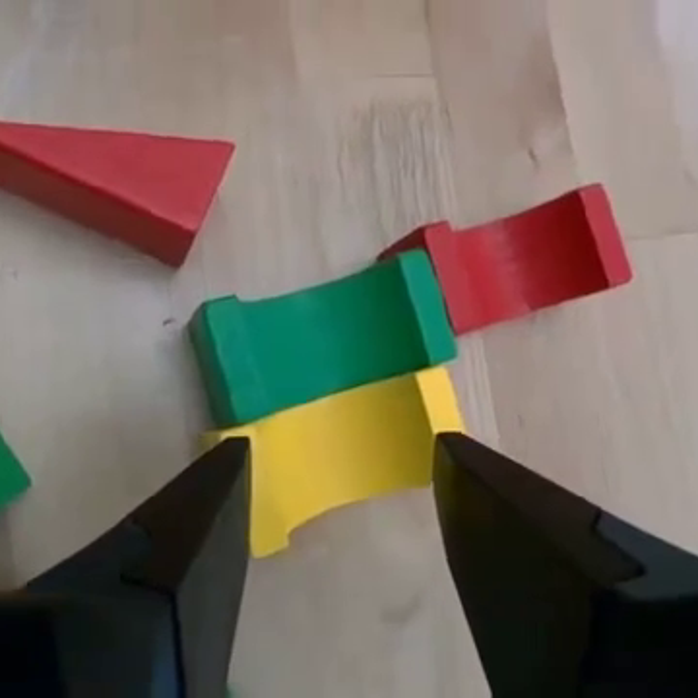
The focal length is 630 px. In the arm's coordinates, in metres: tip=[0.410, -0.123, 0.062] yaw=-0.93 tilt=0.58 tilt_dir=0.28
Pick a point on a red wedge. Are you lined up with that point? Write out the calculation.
Red wedge: pixel (99, 179)
Where the gripper would land: (279, 460)
Error right in the picture: about -0.045 m
Error up in the picture: about 0.062 m
Picture right, in the arm's axes = (cos(yaw), sin(yaw)) = (cos(-0.93), sin(-0.93)) = (0.598, -0.802)
Picture up, in the arm's axes = (-sin(yaw), cos(yaw)) = (0.802, 0.598)
Move = error right * picture right + error up * picture up = -0.045 * (0.598, -0.802) + 0.062 * (0.802, 0.598) = (0.023, 0.073) m
Goal = tip + move = (0.410, -0.123) + (0.023, 0.073) = (0.433, -0.050) m
Length of the move = sqrt(0.023^2 + 0.073^2) = 0.077 m
Lined up (within 0.02 m)? 0.077 >= 0.02, so no
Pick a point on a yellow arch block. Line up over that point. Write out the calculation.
Yellow arch block: pixel (330, 466)
Where the gripper would land: (279, 460)
Error right in the picture: about 0.015 m
Error up in the picture: about -0.001 m
Picture right, in the arm's axes = (cos(yaw), sin(yaw)) = (cos(-0.93), sin(-0.93)) = (0.598, -0.802)
Picture up, in the arm's axes = (-sin(yaw), cos(yaw)) = (0.802, 0.598)
Move = error right * picture right + error up * picture up = 0.015 * (0.598, -0.802) + (-0.001) * (0.802, 0.598) = (0.008, -0.013) m
Goal = tip + move = (0.410, -0.123) + (0.008, -0.013) = (0.418, -0.136) m
Length of the move = sqrt(0.008^2 + (-0.013)^2) = 0.015 m
Lined up already (within 0.02 m)? 0.015 < 0.02, so yes
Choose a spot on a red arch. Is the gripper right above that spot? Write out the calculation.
Red arch: pixel (520, 260)
Where the gripper would land: (279, 460)
Error right in the picture: about 0.075 m
Error up in the picture: about 0.059 m
Picture right, in the arm's axes = (cos(yaw), sin(yaw)) = (cos(-0.93), sin(-0.93)) = (0.598, -0.802)
Picture up, in the arm's axes = (-sin(yaw), cos(yaw)) = (0.802, 0.598)
Move = error right * picture right + error up * picture up = 0.075 * (0.598, -0.802) + 0.059 * (0.802, 0.598) = (0.092, -0.025) m
Goal = tip + move = (0.410, -0.123) + (0.092, -0.025) = (0.502, -0.148) m
Length of the move = sqrt(0.092^2 + (-0.025)^2) = 0.095 m
Lined up (within 0.02 m)? 0.095 >= 0.02, so no
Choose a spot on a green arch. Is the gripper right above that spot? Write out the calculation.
Green arch: pixel (320, 348)
Where the gripper would land: (279, 460)
Error right in the picture: about 0.012 m
Error up in the picture: about 0.029 m
Picture right, in the arm's axes = (cos(yaw), sin(yaw)) = (cos(-0.93), sin(-0.93)) = (0.598, -0.802)
Picture up, in the arm's axes = (-sin(yaw), cos(yaw)) = (0.802, 0.598)
Move = error right * picture right + error up * picture up = 0.012 * (0.598, -0.802) + 0.029 * (0.802, 0.598) = (0.030, 0.008) m
Goal = tip + move = (0.410, -0.123) + (0.030, 0.008) = (0.440, -0.115) m
Length of the move = sqrt(0.030^2 + 0.008^2) = 0.031 m
Lined up (within 0.02 m)? 0.031 >= 0.02, so no
